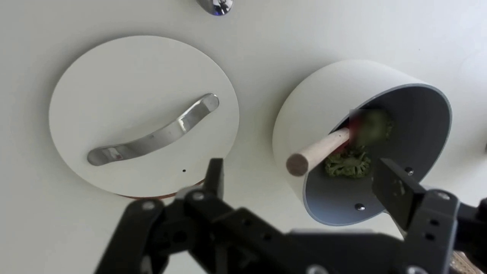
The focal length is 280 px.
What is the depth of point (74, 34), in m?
0.263
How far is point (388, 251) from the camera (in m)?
0.087
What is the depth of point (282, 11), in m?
0.316
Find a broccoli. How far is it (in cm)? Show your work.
Position in the image: (347, 164)
Edge pixels: (325, 164), (370, 162)
Size in the image = √((370 - 325)² + (164 - 162)²) = 45 px
Real size ≈ 6.9 cm
Distance = focal length × real size / size in the image = 280 × 6.9 / 45 = 42.9 cm
